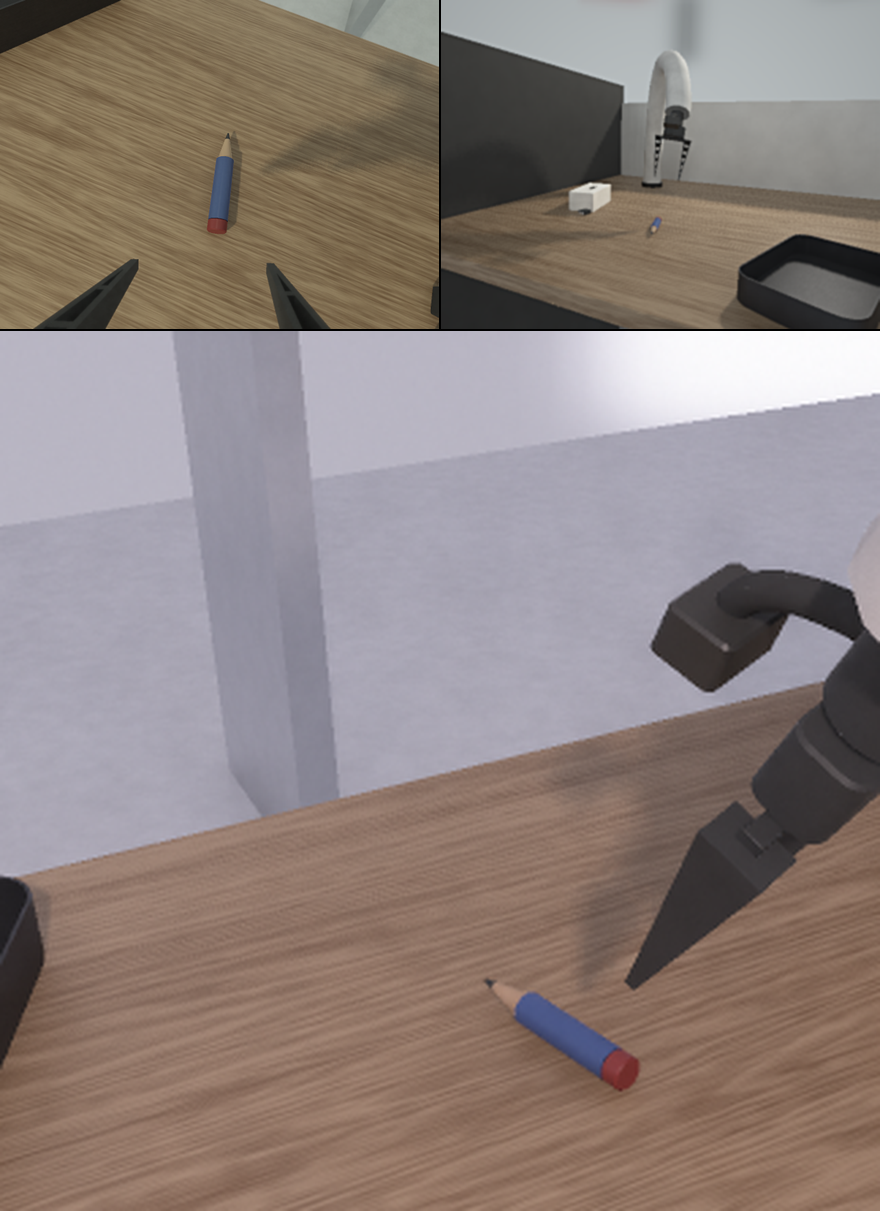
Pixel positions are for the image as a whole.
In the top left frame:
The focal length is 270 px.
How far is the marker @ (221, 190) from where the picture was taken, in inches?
That's 9.6 inches.
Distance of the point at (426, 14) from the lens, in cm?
Estimated at 202.2 centimeters.
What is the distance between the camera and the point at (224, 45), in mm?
About 352 millimeters from the camera.
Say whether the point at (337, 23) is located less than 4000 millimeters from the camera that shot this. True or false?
true
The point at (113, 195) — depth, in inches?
About 9.8 inches from the camera.
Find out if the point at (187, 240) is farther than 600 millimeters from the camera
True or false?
false
